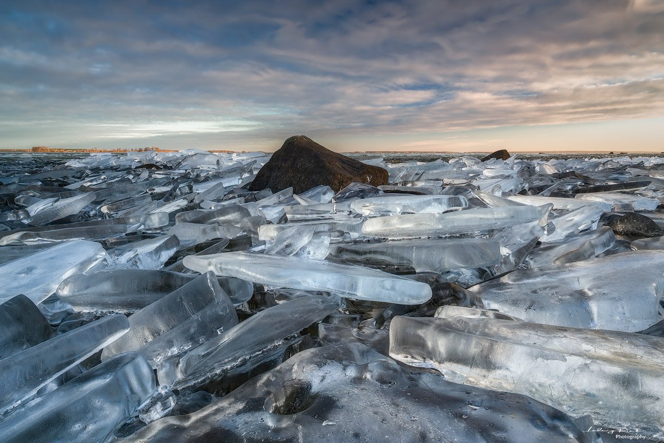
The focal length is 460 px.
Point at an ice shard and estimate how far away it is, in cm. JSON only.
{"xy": [313, 276], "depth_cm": 142.5}
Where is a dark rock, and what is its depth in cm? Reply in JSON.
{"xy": [312, 168], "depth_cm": 358.4}
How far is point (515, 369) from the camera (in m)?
1.082
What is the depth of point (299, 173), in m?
3.623
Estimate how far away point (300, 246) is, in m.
1.806
